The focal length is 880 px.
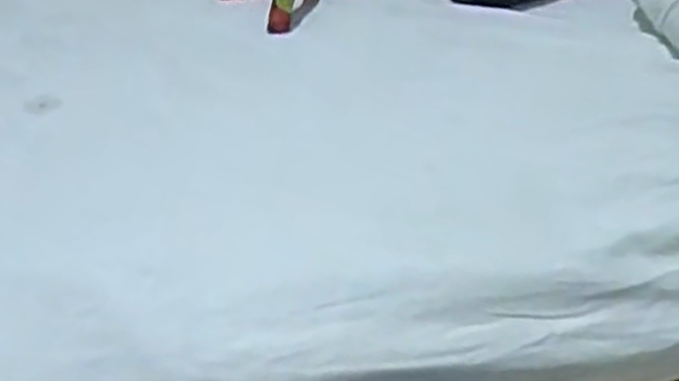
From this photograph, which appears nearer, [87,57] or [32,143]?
[32,143]

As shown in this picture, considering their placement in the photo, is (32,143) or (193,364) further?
(32,143)

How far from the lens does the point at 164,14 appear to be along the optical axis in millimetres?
596

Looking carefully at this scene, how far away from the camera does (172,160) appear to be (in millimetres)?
445

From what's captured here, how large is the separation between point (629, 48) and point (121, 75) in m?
0.299

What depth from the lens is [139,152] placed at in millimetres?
452

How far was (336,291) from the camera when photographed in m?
0.372

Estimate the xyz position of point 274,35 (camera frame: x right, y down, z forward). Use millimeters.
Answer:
(-42, -99, 558)

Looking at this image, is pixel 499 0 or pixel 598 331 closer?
pixel 598 331

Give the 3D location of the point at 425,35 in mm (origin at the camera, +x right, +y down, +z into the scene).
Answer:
(52, -94, 530)

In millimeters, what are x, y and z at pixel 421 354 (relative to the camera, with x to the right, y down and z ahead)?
(34, 69, 366)

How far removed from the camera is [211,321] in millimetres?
365

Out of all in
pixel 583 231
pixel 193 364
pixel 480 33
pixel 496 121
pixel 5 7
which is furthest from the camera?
pixel 5 7

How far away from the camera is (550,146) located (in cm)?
42.9

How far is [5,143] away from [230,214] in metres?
0.149

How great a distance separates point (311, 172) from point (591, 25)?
218 millimetres

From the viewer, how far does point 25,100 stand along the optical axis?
50.7 centimetres

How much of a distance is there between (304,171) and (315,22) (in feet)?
0.568

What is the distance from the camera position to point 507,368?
1.239 ft

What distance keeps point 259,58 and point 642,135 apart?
0.746 feet

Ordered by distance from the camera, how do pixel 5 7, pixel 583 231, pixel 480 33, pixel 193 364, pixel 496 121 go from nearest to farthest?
1. pixel 193 364
2. pixel 583 231
3. pixel 496 121
4. pixel 480 33
5. pixel 5 7

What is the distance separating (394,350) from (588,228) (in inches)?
4.12

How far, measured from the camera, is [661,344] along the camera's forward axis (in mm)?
386
